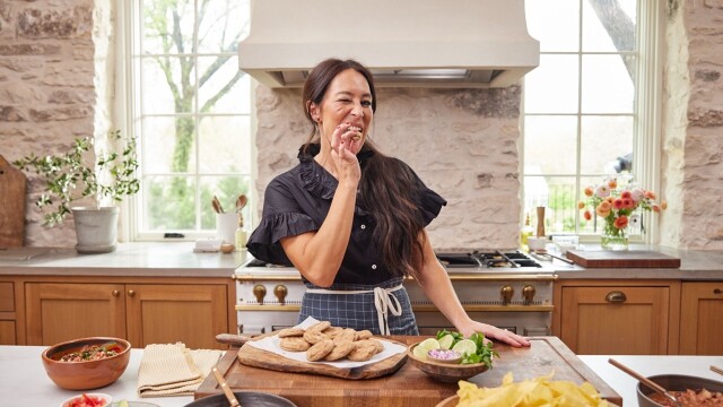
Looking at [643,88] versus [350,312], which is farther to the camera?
[643,88]

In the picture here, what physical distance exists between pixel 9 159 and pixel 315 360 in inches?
115

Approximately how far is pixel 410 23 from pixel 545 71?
126 centimetres

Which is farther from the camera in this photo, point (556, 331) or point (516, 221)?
point (516, 221)

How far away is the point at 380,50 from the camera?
8.54 ft

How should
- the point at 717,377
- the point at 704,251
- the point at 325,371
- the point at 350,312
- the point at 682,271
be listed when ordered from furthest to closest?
the point at 704,251
the point at 682,271
the point at 350,312
the point at 717,377
the point at 325,371

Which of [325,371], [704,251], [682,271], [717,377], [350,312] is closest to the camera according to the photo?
[325,371]

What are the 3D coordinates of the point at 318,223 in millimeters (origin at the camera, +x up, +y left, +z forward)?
(-61, 134, 1814)

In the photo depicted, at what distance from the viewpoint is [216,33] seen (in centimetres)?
359

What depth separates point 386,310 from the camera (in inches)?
72.7

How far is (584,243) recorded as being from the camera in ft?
11.6

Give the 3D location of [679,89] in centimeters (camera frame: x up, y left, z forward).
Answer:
(64, -180, 332)

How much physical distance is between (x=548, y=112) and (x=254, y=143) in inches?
69.7

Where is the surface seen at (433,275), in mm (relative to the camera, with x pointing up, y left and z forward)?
(-229, -229, 1878)

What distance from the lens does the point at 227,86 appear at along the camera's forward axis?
3.60m

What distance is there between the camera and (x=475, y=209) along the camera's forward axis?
3.33m

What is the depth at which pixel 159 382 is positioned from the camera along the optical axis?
4.17 feet

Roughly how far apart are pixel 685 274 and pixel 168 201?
2862 mm

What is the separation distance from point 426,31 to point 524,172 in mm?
1302

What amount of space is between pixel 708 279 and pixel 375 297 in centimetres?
175

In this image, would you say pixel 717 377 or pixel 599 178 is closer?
pixel 717 377

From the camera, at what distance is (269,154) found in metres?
3.34

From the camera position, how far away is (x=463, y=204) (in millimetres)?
3322
